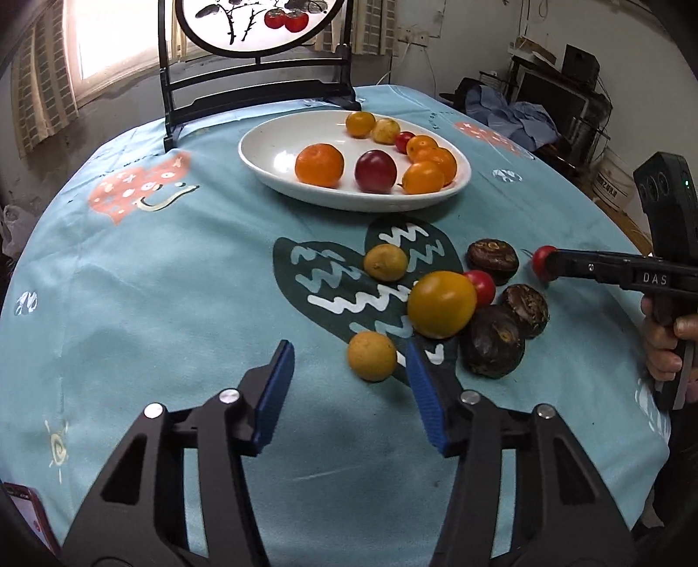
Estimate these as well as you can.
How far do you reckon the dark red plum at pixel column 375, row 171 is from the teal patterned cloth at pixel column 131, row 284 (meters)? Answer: Around 0.226 meters.
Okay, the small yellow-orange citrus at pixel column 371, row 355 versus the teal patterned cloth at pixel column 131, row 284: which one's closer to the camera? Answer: The small yellow-orange citrus.
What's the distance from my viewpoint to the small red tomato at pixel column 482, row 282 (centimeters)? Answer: Around 15.9 centimeters.
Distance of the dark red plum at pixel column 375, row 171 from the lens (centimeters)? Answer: Around 22.1 centimeters.
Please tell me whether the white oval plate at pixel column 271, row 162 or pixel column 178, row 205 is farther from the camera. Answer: The white oval plate at pixel column 271, row 162.
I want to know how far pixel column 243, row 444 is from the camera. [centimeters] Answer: Around 6.1 centimeters.
